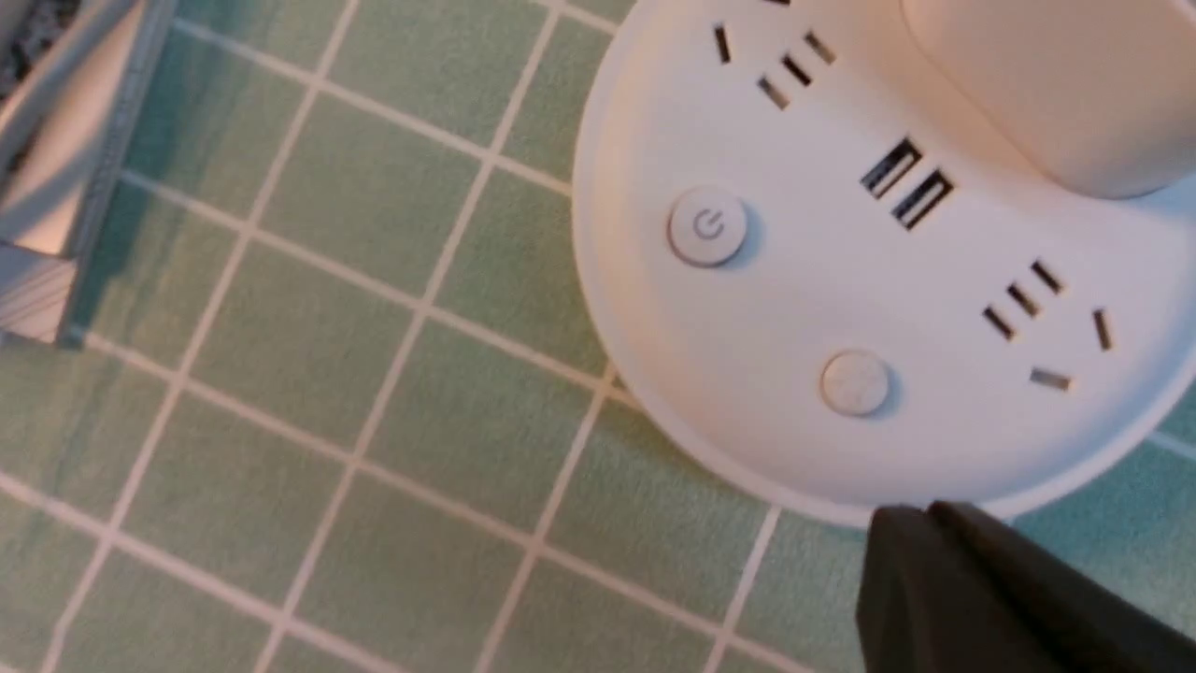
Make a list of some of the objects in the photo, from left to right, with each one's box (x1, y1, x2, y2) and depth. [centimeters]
1. grey metal object: [0, 0, 176, 343], 20.4 cm
2. white round power strip: [574, 0, 1196, 526], 16.7 cm
3. white plastic adapter: [904, 0, 1196, 197], 13.2 cm

